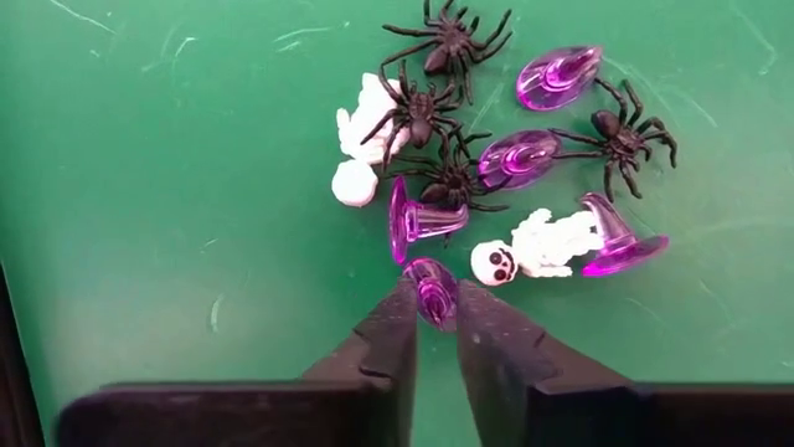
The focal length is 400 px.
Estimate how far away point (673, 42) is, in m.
0.11
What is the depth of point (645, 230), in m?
0.12
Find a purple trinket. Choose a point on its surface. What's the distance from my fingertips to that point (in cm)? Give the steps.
Where the fingertips would meet: at (437, 297), depth ~ 11.0 cm
Purple trinket: at (558, 75), depth ~ 11.0 cm
Forward = object depth - fingertip depth = 11.0 - 11.0 = 0.0 cm
Right of the fingertips ~ 3.4 cm
Down from the fingertips ~ -6.1 cm
Distance = sqrt(forward**2 + right**2 + down**2) = sqrt(0.0**2 + 3.4**2 + (-6.1)**2) = 7.0 cm
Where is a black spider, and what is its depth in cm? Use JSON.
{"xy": [627, 140], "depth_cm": 11.0}
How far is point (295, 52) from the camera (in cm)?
11.8
